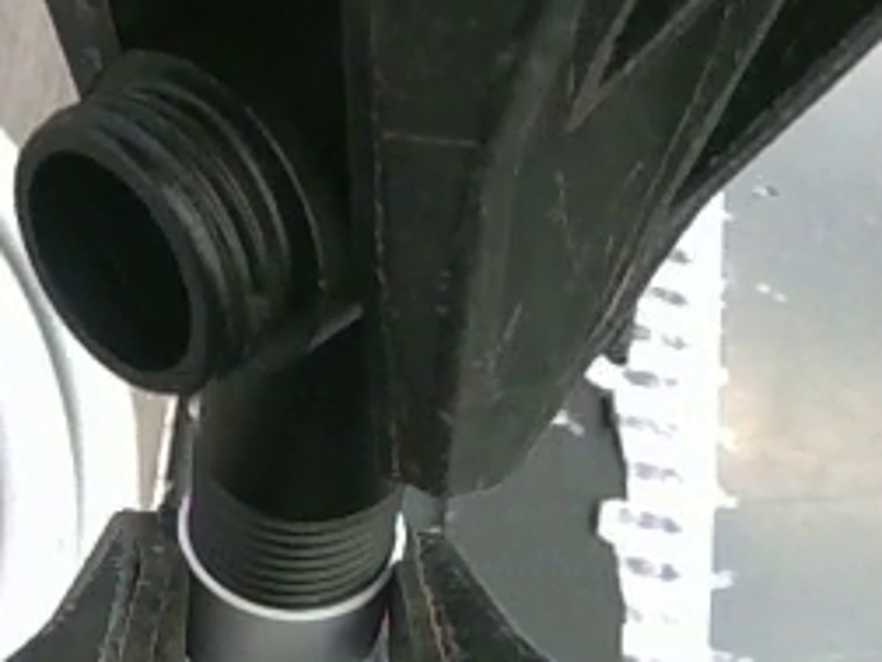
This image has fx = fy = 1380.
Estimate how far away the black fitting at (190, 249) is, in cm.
9.1
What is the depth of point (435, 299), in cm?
8.7
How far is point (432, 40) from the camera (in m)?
0.070
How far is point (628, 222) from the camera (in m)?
0.096
